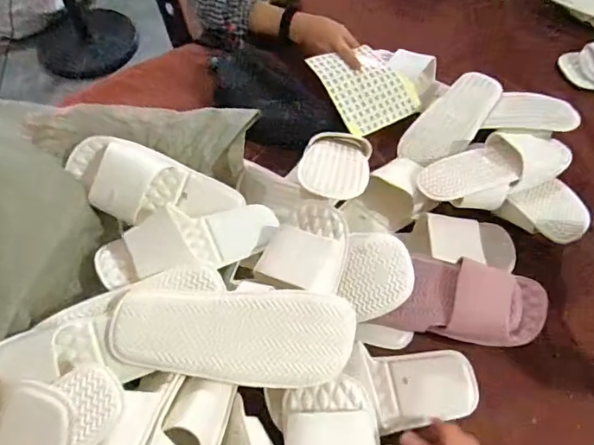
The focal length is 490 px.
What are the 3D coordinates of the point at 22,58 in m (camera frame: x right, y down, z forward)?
(-1.103, -0.657, 2.063)

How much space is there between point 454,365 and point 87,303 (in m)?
0.464

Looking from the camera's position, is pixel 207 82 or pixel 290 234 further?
pixel 207 82

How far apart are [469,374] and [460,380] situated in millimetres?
15

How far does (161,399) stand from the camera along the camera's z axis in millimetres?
551

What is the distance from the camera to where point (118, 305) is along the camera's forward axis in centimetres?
57.8

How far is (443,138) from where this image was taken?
828 mm

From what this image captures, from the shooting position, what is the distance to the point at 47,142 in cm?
68.8

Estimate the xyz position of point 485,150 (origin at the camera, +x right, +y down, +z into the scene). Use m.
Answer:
(0.292, -0.110, 0.757)

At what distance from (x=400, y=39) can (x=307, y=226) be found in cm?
65.6

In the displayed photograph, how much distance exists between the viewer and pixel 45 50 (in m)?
2.109

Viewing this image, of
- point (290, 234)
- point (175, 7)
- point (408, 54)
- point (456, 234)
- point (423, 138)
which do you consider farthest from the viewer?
point (175, 7)

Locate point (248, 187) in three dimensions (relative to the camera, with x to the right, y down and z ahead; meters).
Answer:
(-0.072, -0.052, 0.750)

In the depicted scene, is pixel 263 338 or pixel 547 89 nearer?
pixel 263 338

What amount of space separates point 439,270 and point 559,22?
27.76 inches

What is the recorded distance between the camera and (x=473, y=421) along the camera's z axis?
2.051 feet

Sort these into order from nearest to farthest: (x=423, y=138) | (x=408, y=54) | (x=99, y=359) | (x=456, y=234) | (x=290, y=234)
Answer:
(x=99, y=359) → (x=290, y=234) → (x=456, y=234) → (x=423, y=138) → (x=408, y=54)

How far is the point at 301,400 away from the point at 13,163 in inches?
18.53

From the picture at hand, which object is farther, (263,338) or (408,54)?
(408,54)

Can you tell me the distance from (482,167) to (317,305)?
0.338 meters

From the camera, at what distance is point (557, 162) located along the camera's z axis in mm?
752

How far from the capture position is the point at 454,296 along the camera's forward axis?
0.634 metres

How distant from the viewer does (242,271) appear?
0.660 metres
